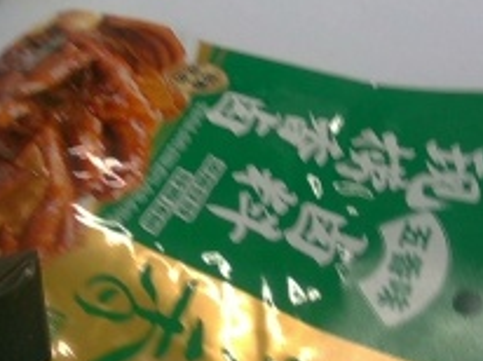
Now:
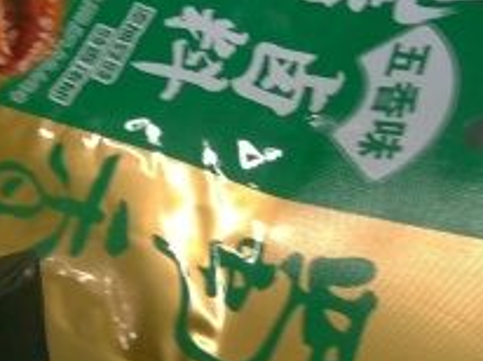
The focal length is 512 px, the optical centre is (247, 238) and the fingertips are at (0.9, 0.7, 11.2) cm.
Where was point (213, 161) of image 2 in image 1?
[269, 295]
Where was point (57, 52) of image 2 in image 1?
[146, 187]
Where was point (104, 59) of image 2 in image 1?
[184, 199]
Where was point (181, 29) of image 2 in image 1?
[246, 184]
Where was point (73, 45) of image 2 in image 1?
[159, 183]
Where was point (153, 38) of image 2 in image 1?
[224, 188]
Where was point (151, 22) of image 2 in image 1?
[222, 174]
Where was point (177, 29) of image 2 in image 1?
[243, 183]
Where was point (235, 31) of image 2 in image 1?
[287, 192]
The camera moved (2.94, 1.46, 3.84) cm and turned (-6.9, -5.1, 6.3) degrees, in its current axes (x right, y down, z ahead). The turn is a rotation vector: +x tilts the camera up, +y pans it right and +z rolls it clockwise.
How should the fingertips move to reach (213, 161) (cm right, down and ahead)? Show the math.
Same point in image 1: (269, 295)
Lens distortion: small
Corrected for the turn = (269, 295) rotated by (6.9, 5.1, -6.3) degrees = (317, 228)
Parallax in x = 317 − 213 = 104 px
Pixels from centre = 317 − 247 = 70 px
Depth = (focal length × move right − pixels from centre × move ahead) ÷ parallax = (512 × 2.94 − 70 × 3.84) ÷ 104 = (1505.28 − 268.8) ÷ 104 = 1236.48 ÷ 104 = 11.9 cm
Right of the camera = (x − centre x) × depth ÷ focal length = (213 − 247) × 11.9 ÷ 512 = -0.8 cm
Down from the camera = (y − centre y) × depth ÷ focal length = (161 − 238) × 11.9 ÷ 512 = -1.8 cm
Offset = (right, down, depth) − fingertips = (-0.8, -1.8, 11.9) − (0.9, 0.7, 11.2) = (-1.7, -2.5, 0.7) cm
Between the fingers? no
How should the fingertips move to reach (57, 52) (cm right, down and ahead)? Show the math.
Same point in image 1: (146, 187)
Lens distortion: small
Corrected for the turn = (146, 187) rotated by (6.9, 5.1, -6.3) degrees = (183, 134)
Parallax in x = 183 − 57 = 126 px
Pixels from centre = 183 − 247 = -64 px
Depth = (focal length × move right − pixels from centre × move ahead) ÷ parallax = (512 × 2.94 − (-64) × 3.84) ÷ 126 = (1505.28 − (-245.76)) ÷ 126 = 1751.04 ÷ 126 = 13.9 cm
Right of the camera = (x − centre x) × depth ÷ focal length = (57 − 247) × 13.9 ÷ 512 = -5.2 cm
Down from the camera = (y − centre y) × depth ÷ focal length = (52 − 238) × 13.9 ÷ 512 = -5.0 cm
Offset = (right, down, depth) − fingertips = (-5.2, -5.0, 13.9) − (0.9, 0.7, 11.2) = (-6.1, -5.7, 2.7) cm
Between the fingers? no
